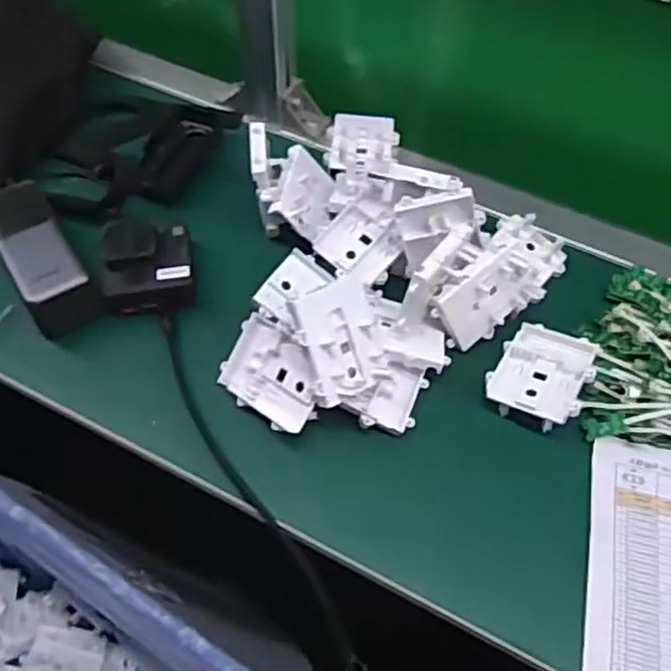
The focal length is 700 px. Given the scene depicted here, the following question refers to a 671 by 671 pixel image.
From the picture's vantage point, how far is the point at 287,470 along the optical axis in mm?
512

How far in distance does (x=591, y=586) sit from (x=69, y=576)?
0.445 metres

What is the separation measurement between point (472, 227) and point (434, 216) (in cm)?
3.1

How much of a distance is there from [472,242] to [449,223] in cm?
2.4

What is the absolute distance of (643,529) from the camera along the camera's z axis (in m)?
0.486

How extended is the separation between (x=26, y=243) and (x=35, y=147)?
0.147 metres

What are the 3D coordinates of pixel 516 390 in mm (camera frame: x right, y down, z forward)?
(135, 41, 520)

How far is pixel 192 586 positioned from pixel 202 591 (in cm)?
1.5

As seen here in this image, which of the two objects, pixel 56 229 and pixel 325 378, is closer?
pixel 325 378

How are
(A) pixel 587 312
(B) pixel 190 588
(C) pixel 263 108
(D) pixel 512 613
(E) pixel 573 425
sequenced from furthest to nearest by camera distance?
(B) pixel 190 588 → (C) pixel 263 108 → (A) pixel 587 312 → (E) pixel 573 425 → (D) pixel 512 613

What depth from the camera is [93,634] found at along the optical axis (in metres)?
0.812

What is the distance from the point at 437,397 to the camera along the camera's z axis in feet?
1.756

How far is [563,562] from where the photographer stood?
0.480 meters

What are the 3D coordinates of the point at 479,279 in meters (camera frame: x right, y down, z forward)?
(0.110, -0.043, 0.533)

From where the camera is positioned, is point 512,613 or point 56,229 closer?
point 512,613

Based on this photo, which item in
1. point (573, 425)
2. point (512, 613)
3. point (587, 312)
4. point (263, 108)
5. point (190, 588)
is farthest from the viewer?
point (190, 588)

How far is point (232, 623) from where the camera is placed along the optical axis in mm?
965

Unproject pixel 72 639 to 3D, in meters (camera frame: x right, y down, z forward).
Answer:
(-0.302, 0.349, 0.802)

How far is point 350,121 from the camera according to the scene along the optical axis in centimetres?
69.2

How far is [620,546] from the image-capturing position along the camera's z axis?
1.575 ft

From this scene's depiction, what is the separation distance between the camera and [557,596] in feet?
1.541

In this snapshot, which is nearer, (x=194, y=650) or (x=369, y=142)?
(x=194, y=650)

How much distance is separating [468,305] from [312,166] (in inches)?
7.39
